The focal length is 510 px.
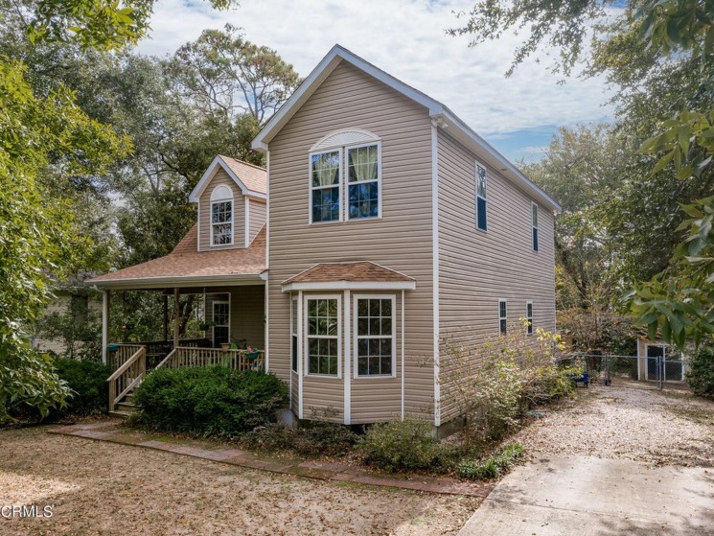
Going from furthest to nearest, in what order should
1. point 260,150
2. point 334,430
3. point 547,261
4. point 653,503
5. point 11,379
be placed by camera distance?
point 547,261 → point 260,150 → point 334,430 → point 653,503 → point 11,379

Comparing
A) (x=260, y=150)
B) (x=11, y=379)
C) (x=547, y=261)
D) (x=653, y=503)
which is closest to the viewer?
(x=11, y=379)

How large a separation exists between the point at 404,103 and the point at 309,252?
3785mm

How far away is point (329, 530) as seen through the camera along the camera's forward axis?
20.3 feet

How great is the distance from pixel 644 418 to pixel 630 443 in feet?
9.50

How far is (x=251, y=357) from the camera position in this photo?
39.9 feet

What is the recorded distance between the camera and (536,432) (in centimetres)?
1106

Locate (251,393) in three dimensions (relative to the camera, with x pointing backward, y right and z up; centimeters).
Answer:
(-1079, -225, -267)

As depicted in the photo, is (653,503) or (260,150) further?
(260,150)

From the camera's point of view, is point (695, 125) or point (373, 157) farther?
point (373, 157)

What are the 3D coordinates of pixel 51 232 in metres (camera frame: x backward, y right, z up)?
(-9.53, -5.81, 0.67)

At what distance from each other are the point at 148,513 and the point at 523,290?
12.8 metres

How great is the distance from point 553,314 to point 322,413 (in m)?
13.0

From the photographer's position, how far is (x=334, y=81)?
11310mm

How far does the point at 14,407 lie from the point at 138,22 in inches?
396

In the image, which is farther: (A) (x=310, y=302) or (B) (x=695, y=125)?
(A) (x=310, y=302)

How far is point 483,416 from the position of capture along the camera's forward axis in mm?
10067

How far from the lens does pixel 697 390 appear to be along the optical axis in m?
16.7

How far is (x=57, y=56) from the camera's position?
1855cm

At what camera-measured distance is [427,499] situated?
7.32m

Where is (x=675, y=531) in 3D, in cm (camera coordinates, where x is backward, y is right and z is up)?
(-603, 368, -305)

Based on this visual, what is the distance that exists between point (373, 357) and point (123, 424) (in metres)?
6.49

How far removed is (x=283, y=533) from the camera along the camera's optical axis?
20.1 feet
